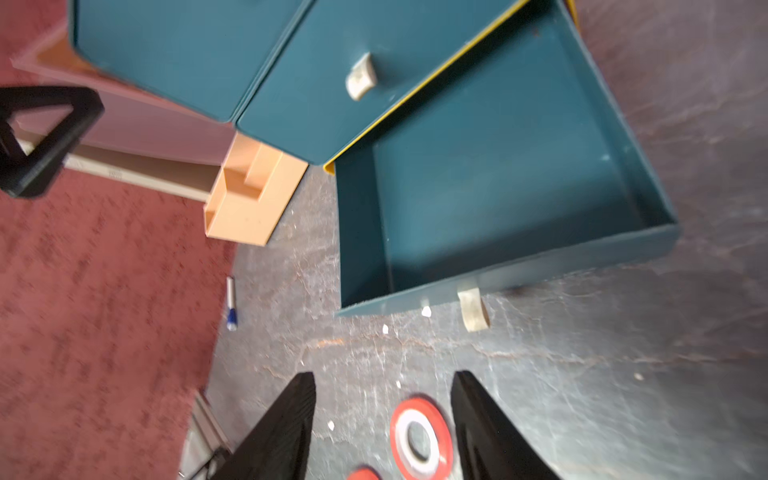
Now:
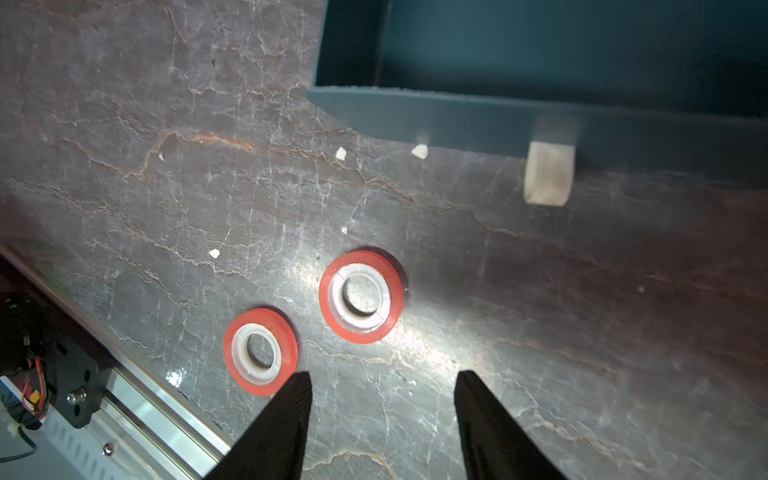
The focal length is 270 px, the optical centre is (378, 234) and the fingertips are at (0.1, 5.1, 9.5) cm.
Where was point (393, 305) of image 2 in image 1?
[441, 444]
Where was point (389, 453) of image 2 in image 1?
out of view
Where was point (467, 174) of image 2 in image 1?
[458, 317]
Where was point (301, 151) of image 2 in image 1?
[366, 335]
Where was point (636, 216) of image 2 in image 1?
[590, 309]
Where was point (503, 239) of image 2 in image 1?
[501, 361]
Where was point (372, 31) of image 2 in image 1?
[380, 255]
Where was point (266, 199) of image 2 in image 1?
[353, 374]
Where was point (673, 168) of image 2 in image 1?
[573, 270]
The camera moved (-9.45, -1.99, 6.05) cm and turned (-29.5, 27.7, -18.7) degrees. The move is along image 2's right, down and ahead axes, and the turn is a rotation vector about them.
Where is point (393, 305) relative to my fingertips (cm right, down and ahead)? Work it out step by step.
In image 1: (441, 444)
Lens distortion: small
With the camera's turn undone = (441, 444) rotated by (29.5, -27.7, 18.7) degrees = (268, 266)
Disparity in x = 268 - 393 = -125 px
Pixels from centre = 268 - 378 = -110 px
Depth = (focal length * move right - pixels from centre * move ahead) / disparity = (270 * (-9.45) - (-110) * 6.05) / (-125) = (-2551.5 - (-665.5)) / (-125) = -1886 / (-125) = 15.1 cm
Right of the camera ~ 0.8 cm
Down from the camera ~ 3.6 cm
Offset = (right, down, depth) - fingertips = (0.8, 3.6, 15.1) - (0.1, 5.1, 9.5) = (0.7, -1.5, 5.6) cm
Between the fingers? no
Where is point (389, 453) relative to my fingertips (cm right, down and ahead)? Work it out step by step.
In image 1: out of view, so can't triangulate
Depth by eye ~ 17.1 cm
Right of the camera ~ 0.6 cm
Down from the camera ~ 13.0 cm
Offset = (right, down, depth) - fingertips = (0.6, 13.0, 17.1) - (0.1, 5.1, 9.5) = (0.5, 7.9, 7.6) cm
Between the fingers? no
